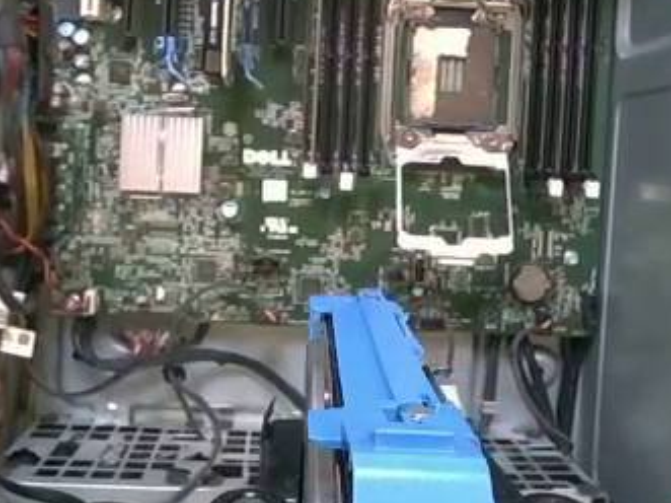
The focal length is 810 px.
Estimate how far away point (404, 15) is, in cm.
44.7
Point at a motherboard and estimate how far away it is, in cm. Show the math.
Pixel: (323, 37)
Opposite edges: (46, 44), (607, 67)
Span in the image = √((607 − 46)² + (67 − 44)²) = 561 px
Physical span ≈ 31.3 cm
Depth = focal length × physical span ÷ span in the image = 810 × 31.3 ÷ 561 = 45.2 cm
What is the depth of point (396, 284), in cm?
45.5
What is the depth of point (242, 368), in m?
0.46
